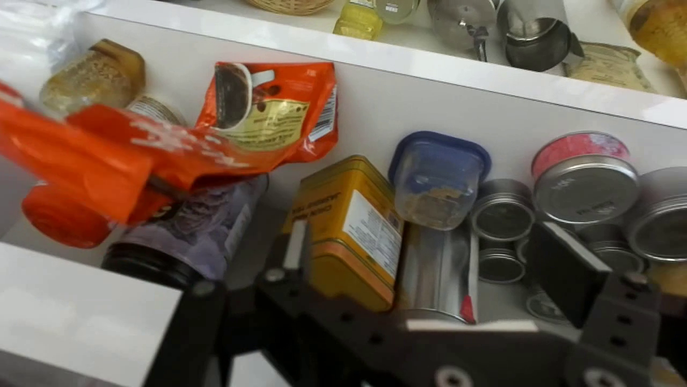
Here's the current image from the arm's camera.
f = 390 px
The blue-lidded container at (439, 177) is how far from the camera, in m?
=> 0.305 meters
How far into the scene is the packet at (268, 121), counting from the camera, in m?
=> 0.281 meters
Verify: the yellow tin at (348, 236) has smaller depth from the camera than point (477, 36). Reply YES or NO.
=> YES
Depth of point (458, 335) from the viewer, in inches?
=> 3.7 inches
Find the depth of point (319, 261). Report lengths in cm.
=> 29.2 centimeters
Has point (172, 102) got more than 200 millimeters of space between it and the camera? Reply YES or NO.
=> YES
